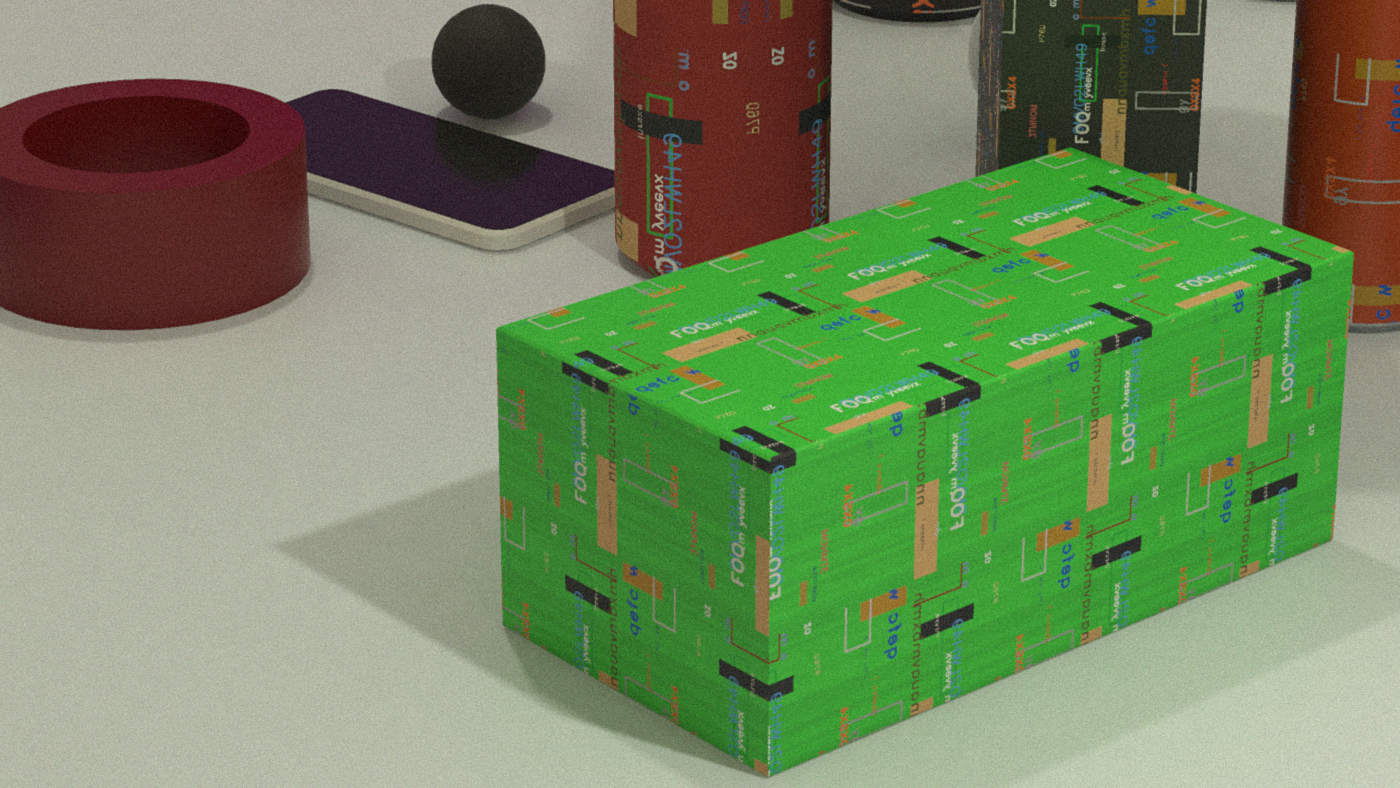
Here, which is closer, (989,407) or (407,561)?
(989,407)

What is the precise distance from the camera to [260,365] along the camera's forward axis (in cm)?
125.2

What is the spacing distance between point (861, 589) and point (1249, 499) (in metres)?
0.15

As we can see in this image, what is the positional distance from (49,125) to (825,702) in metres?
0.44

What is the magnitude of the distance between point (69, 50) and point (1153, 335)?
624mm

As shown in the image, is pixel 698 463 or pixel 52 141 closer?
pixel 698 463

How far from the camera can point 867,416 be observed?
0.99 m

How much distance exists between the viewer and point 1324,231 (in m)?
1.26

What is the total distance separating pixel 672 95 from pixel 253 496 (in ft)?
0.71

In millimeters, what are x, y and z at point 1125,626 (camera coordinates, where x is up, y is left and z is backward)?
(-64, -118, -1083)

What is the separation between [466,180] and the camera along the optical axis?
1.38m

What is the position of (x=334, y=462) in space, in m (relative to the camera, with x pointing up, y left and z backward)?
(-0.021, 0.111, -1.184)

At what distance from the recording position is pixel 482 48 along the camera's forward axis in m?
1.44

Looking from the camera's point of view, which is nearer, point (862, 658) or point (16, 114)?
point (862, 658)

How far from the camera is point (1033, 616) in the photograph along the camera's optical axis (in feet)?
3.46

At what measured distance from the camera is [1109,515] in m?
1.06

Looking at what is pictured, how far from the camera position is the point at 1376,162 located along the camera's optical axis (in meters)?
1.25
